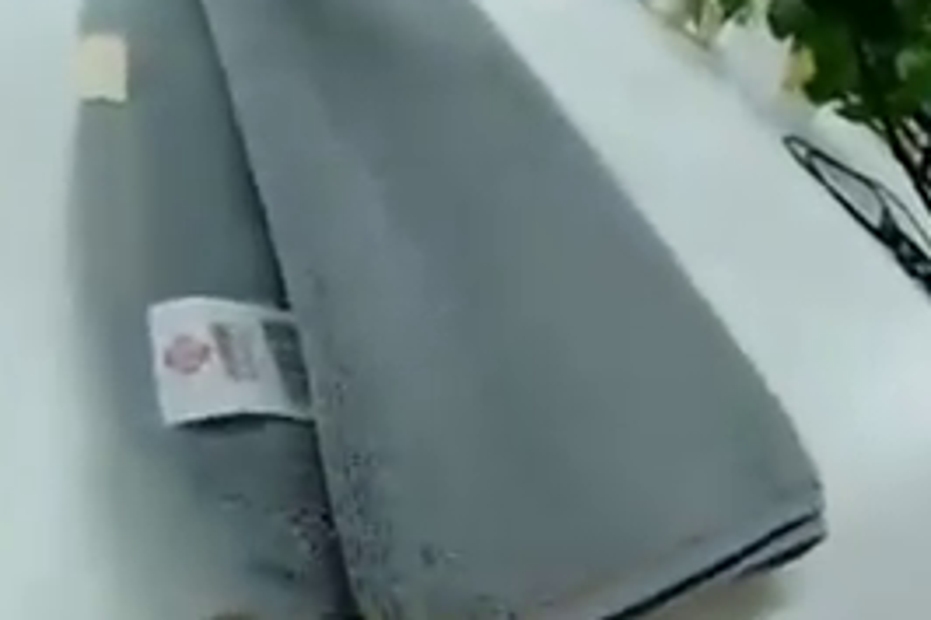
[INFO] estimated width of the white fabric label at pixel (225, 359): 0.031 m
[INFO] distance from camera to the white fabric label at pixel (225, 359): 0.150 m
